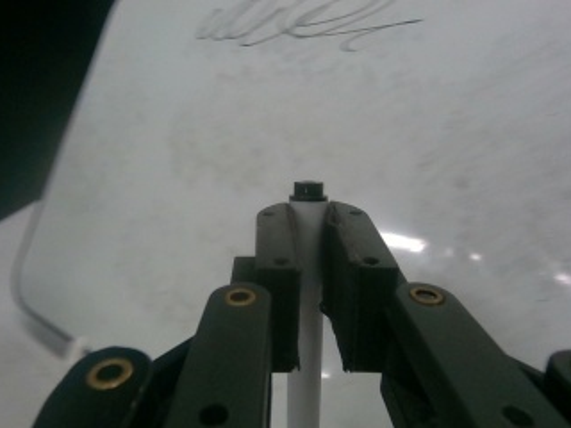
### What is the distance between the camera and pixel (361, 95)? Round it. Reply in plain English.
From the lens, pixel (361, 95) is about 8 inches away.

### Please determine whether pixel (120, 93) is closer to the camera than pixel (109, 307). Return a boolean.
False

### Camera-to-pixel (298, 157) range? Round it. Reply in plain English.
Pixel (298, 157) has a depth from the camera of 8 inches.

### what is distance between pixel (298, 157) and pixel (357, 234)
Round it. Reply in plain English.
distance from pixel (298, 157) to pixel (357, 234) is roughly 5 inches

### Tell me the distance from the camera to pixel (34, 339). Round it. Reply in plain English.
The photo places pixel (34, 339) at a depth of 12 inches.

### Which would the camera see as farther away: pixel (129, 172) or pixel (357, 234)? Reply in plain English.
Between pixel (129, 172) and pixel (357, 234), the more distant from the lens is pixel (129, 172).

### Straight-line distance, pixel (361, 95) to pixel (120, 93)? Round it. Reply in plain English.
The real-world distance between pixel (361, 95) and pixel (120, 93) is approximately 8 inches.

